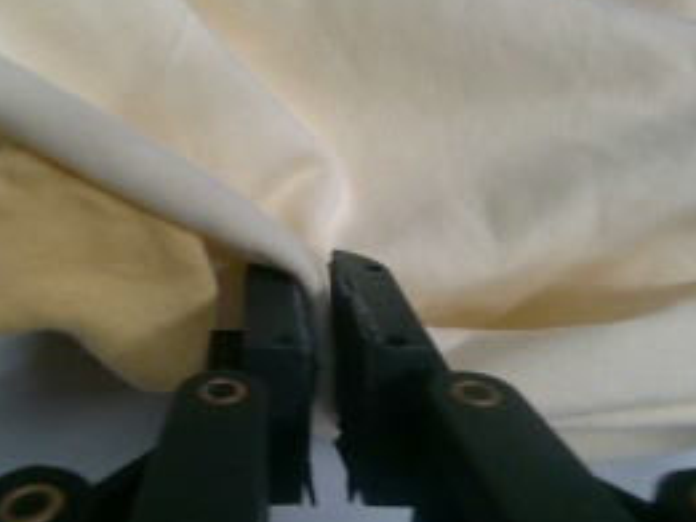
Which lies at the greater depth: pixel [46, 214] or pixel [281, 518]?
Pixel [281, 518]
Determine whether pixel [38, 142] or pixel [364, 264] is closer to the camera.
Pixel [38, 142]
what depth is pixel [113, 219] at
8.7cm
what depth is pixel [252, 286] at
9.3cm
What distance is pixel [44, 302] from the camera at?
8.1cm
